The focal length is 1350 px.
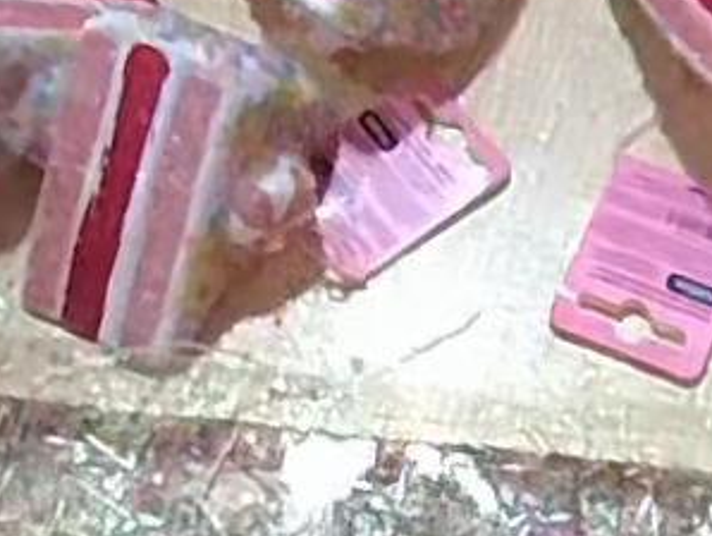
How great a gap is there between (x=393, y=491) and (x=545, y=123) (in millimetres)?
119

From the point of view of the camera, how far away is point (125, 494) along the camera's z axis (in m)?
0.358

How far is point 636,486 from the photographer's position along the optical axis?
0.347 metres

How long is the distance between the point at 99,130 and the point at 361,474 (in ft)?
0.365

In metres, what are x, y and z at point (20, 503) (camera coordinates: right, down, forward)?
(-0.083, 0.058, 0.358)

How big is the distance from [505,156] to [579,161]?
0.072 ft

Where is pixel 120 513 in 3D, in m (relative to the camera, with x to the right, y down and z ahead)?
(-0.058, 0.061, 0.356)

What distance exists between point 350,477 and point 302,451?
0.57 inches

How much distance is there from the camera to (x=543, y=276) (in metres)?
0.375

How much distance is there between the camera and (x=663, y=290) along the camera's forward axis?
0.366 m

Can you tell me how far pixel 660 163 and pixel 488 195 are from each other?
2.04 inches

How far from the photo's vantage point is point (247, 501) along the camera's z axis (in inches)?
14.00

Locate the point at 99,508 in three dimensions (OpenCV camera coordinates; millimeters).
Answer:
(-64, 60, 357)

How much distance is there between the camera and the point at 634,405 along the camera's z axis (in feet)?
1.172

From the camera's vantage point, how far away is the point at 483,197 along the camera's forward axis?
1.266ft

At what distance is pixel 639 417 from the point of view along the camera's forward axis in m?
0.356

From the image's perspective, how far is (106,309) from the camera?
36.5 cm

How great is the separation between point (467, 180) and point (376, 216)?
0.028 meters
